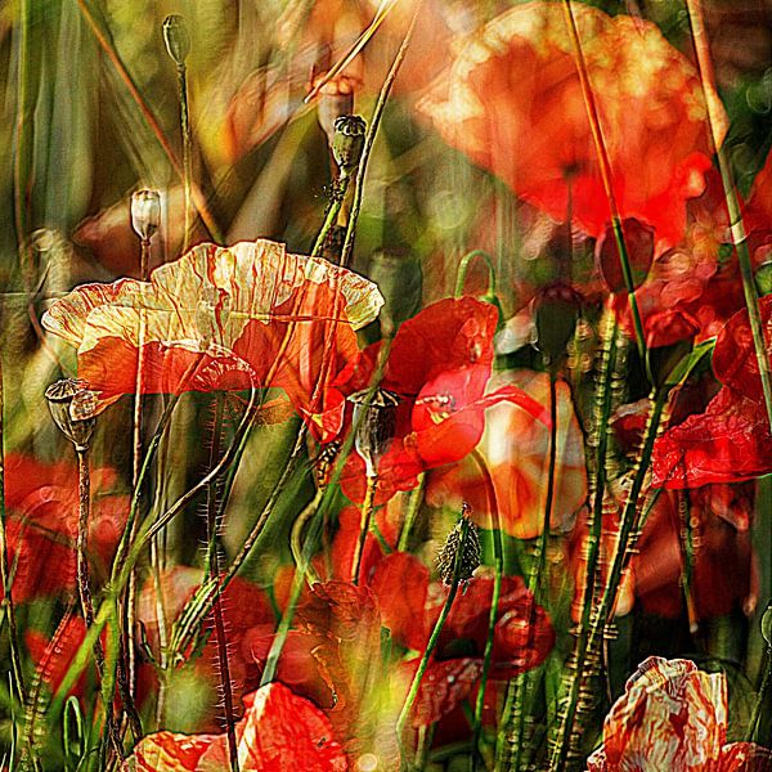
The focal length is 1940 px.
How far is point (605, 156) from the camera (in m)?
0.407
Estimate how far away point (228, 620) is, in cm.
40.8
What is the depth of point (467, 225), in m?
0.407
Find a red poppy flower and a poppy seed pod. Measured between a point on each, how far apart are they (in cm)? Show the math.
Red poppy flower: at (218, 323), depth ≈ 39.1 cm
Poppy seed pod: at (373, 426), depth ≈ 40.1 cm
Gap in the image plane ≈ 3.8 cm
Depth gap = 40.1 - 39.1 = 1.0 cm
Total distance = √(gap in the image plane² + depth gap²) = √(3.8² + 1.0²) = 3.9 cm
